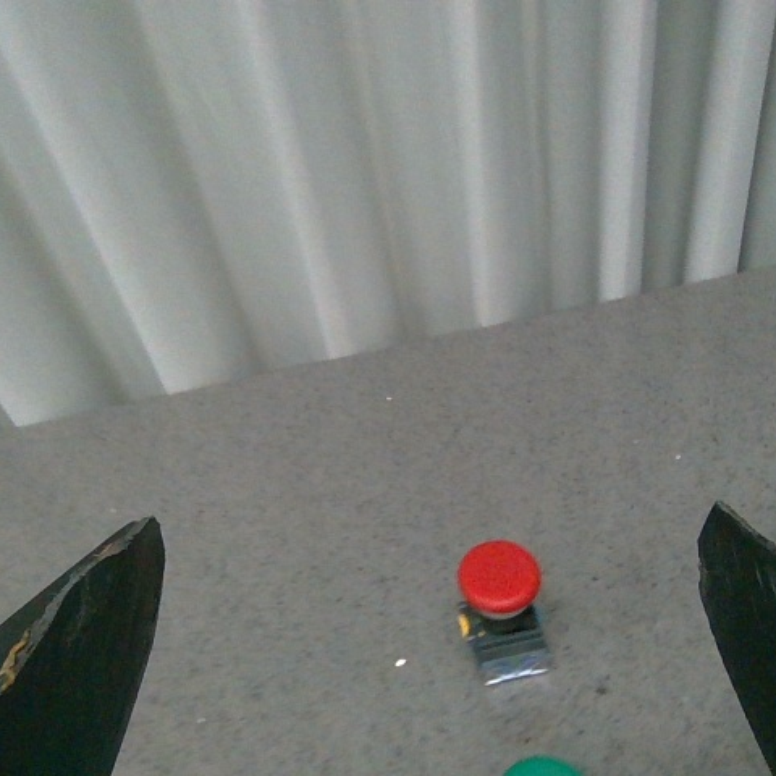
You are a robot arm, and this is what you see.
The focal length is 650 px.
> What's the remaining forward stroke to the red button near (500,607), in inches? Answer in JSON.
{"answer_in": 4.8}
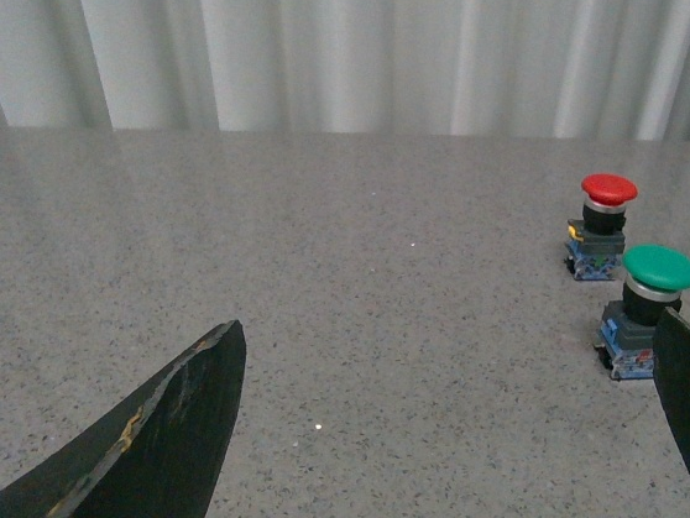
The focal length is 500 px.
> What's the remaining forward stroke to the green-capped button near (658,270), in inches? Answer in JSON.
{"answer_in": 5.4}
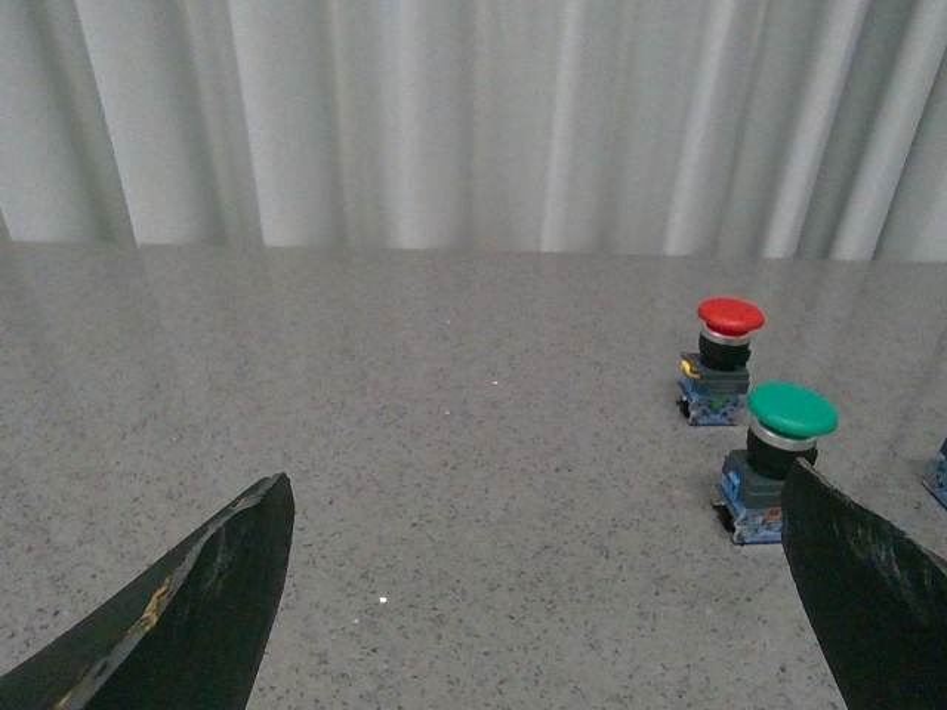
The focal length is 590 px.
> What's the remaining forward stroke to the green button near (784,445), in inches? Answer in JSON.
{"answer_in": 5.2}
